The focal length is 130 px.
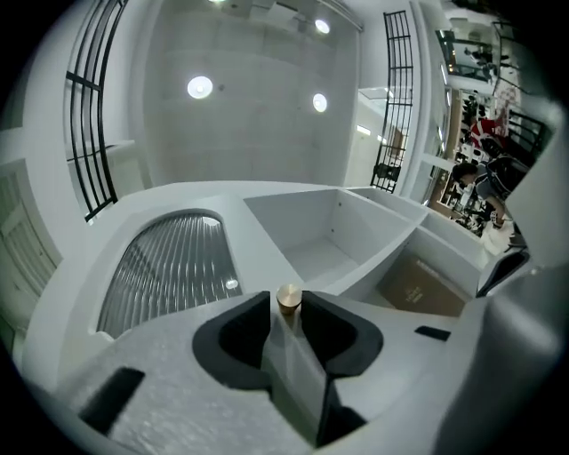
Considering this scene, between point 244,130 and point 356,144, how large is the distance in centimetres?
430.2

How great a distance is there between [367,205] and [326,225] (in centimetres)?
20.3

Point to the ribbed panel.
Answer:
(168, 267)

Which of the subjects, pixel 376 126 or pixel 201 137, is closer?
pixel 201 137

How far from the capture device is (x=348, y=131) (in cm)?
408.8

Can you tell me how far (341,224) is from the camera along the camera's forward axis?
544mm

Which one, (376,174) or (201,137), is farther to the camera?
(376,174)

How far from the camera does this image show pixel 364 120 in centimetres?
413.7

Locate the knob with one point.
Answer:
(288,297)

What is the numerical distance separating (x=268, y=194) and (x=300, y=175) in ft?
16.773

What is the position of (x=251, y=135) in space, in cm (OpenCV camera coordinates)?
(-104.7, -285.2, 362.3)

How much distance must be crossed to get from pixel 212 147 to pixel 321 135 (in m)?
3.720

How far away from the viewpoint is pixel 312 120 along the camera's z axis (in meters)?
3.951

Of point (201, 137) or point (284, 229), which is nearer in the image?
point (284, 229)

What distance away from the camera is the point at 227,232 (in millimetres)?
193

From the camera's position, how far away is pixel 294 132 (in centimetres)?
408.7

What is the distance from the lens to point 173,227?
20.0 centimetres

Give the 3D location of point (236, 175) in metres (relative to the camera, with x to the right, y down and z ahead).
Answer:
(-1.564, -1.694, 4.080)

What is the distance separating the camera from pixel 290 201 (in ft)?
1.408
